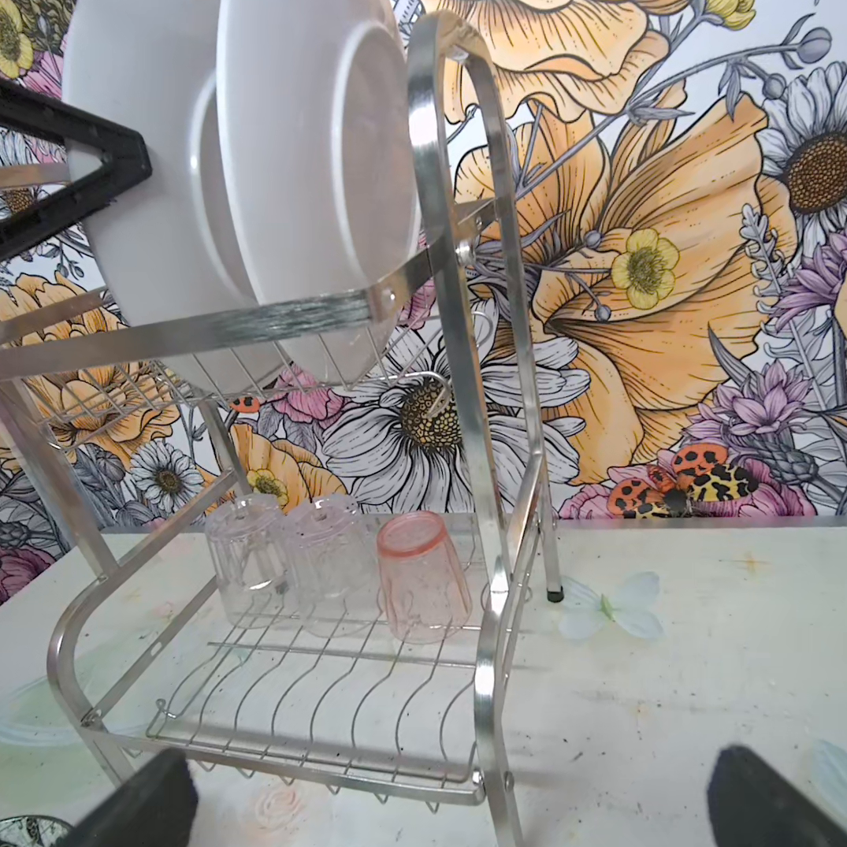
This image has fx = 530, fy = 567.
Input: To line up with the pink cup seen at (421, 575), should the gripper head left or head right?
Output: left
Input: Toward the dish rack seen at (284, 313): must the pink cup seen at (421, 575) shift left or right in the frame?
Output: left
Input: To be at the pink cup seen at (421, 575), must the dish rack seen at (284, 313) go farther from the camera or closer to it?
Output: farther
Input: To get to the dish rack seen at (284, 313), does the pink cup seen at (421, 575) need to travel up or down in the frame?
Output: up
